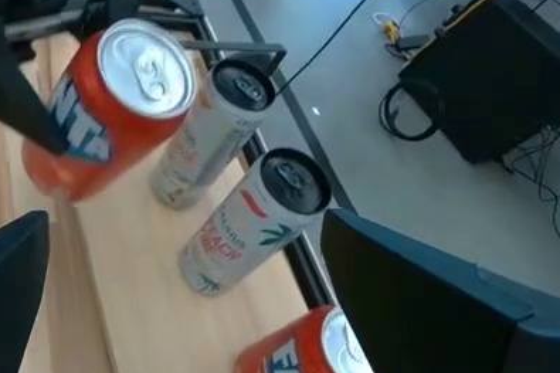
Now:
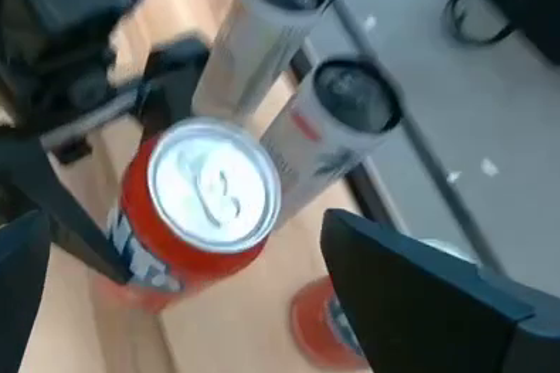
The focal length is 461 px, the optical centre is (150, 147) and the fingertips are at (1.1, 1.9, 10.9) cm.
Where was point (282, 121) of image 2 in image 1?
[234, 197]
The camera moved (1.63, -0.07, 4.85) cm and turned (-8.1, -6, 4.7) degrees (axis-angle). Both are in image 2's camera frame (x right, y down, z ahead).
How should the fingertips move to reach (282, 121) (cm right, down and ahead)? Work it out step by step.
Same point in image 1: (234, 197)
Lens distortion: small
With the camera's turn undone = (234, 197) rotated by (8.1, 6, -4.7) degrees = (286, 123)
Shift in x = 286 − 282 = 4 px, too small to triangulate
Depth ≈ 28.8 cm
Right of the camera = (x − centre x) × depth ÷ focal length = (282 − 150) × 28.8 ÷ 461 = 8.2 cm
Down from the camera = (y − centre y) × depth ÷ focal length = (121 − 147) × 28.8 ÷ 461 = -1.6 cm
Offset = (right, down, depth) − fingertips = (8.2, -1.6, 28.8) − (1.1, 1.9, 10.9) = (7.1, -3.5, 17.9) cm
Between the fingers? no
